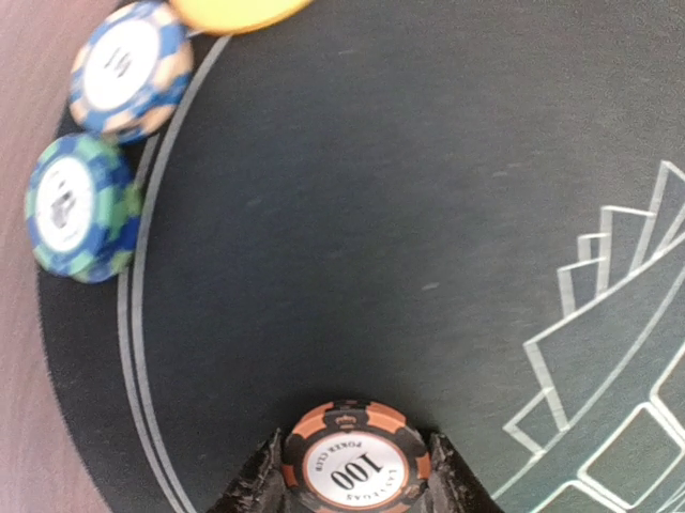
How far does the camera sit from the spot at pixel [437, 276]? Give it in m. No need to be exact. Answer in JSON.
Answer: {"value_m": 0.09}
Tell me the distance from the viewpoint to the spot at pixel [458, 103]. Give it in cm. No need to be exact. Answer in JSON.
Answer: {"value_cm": 8}
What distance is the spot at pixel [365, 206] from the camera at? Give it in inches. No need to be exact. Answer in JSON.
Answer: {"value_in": 3}
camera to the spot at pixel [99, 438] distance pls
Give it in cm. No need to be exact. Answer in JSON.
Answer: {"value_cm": 11}
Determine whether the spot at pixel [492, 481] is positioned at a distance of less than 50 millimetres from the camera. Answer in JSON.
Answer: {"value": false}
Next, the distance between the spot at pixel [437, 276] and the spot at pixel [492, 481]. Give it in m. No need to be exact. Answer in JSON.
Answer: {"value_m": 0.07}
